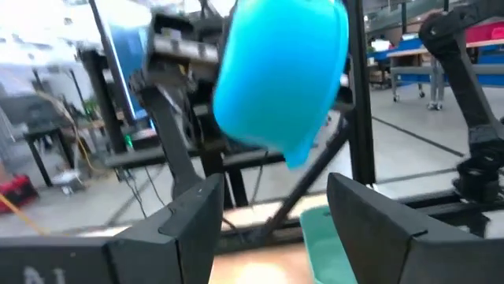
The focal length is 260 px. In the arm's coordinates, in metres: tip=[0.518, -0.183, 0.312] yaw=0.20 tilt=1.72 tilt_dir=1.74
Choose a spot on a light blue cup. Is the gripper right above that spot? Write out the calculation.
Light blue cup: at (284, 59)
Where the gripper would land: (277, 188)
Offset right in the picture ≈ 0.010 m
Offset up in the picture ≈ -0.010 m, after correcting for the viewing angle (in raw pixels, the point is above the landing spot)
Picture right, in the arm's axes = (cos(yaw), sin(yaw)) = (cos(0.20), sin(0.20)) = (0.980, 0.199)
Picture up, in the arm's axes = (-sin(yaw), cos(yaw)) = (-0.199, 0.980)
Move = offset right × picture right + offset up × picture up = 0.010 × (0.980, 0.199) + (-0.010) × (-0.199, 0.980) = (0.012, -0.008) m
Goal = tip + move = (0.518, -0.183) + (0.012, -0.008) = (0.530, -0.191) m
Distance to move = √(0.012² + (-0.008)²) = 0.014 m
Lined up (within 0.02 m)? 0.014 < 0.02, so yes
